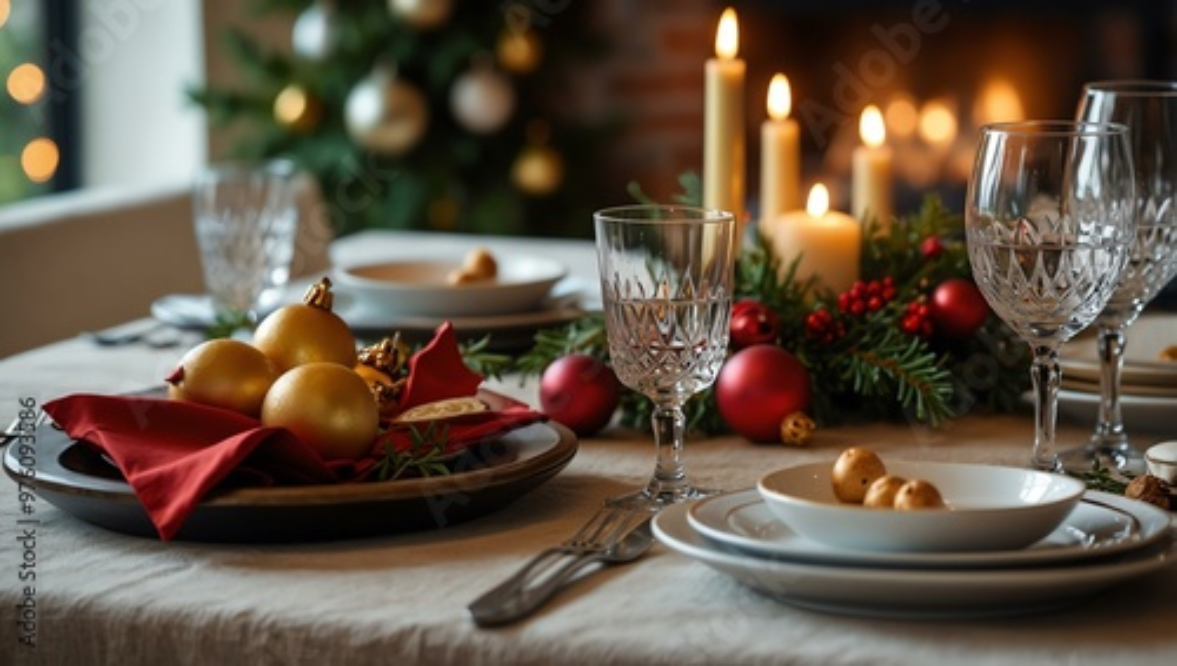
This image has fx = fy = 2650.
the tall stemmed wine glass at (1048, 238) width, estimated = 0.10 m
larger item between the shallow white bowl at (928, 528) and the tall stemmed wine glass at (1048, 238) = the tall stemmed wine glass
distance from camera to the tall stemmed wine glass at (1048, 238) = 1.54 m
